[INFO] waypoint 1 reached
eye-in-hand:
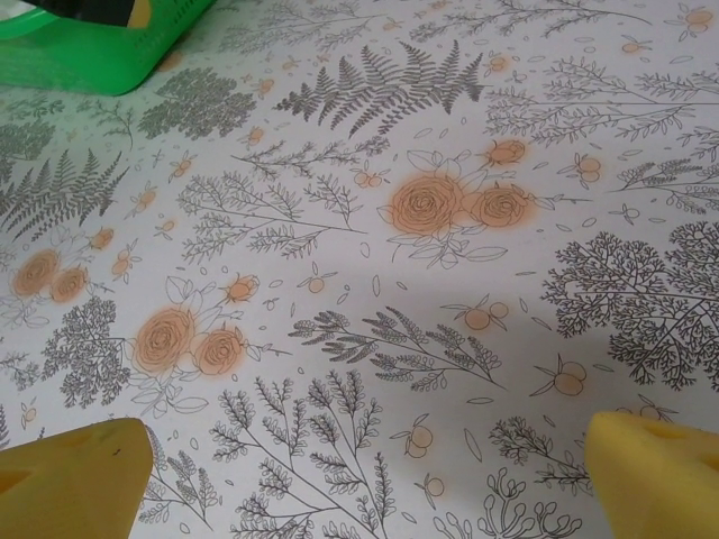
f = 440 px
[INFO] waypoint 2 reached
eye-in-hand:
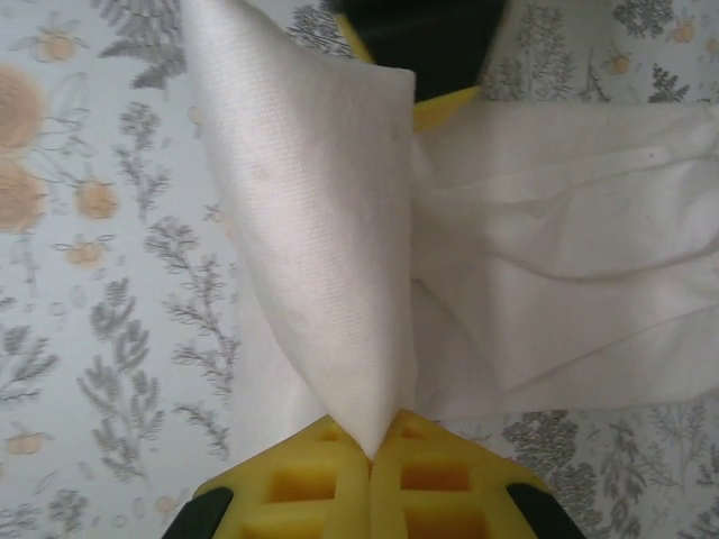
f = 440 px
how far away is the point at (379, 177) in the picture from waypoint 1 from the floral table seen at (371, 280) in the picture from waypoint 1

Looks like 0.072 metres.

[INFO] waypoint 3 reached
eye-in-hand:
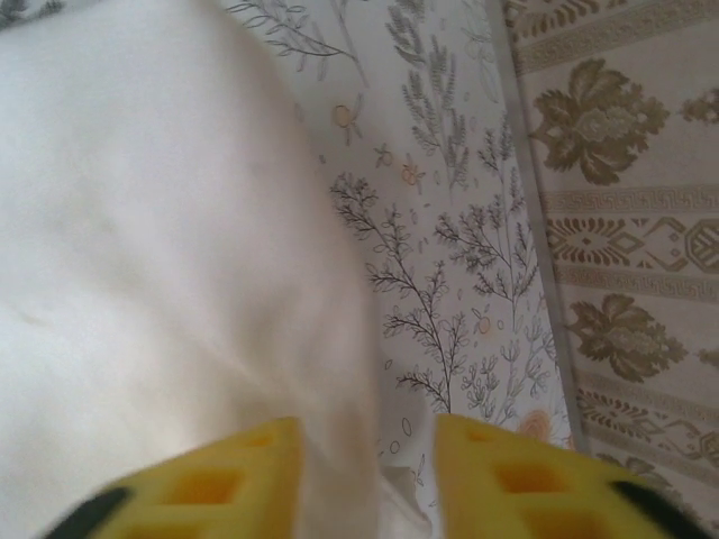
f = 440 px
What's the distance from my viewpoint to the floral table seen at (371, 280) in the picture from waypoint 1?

About 0.237 metres.

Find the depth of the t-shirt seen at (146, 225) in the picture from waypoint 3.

Maybe 0.141 metres.

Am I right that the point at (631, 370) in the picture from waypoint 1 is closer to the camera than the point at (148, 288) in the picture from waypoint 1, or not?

Yes.

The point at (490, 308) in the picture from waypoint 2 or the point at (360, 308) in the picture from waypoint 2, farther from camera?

The point at (490, 308) in the picture from waypoint 2 lies farther out.

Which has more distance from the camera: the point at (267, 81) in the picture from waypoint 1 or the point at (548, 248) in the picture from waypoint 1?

It would be the point at (267, 81) in the picture from waypoint 1.

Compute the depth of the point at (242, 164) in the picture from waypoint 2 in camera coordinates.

Depth: 0.067 metres.

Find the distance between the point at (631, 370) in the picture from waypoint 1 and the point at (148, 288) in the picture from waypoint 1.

Looks like 0.271 metres.

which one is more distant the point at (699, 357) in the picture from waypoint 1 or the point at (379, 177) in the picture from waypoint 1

It's the point at (379, 177) in the picture from waypoint 1.

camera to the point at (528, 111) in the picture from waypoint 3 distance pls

0.265 metres or so.

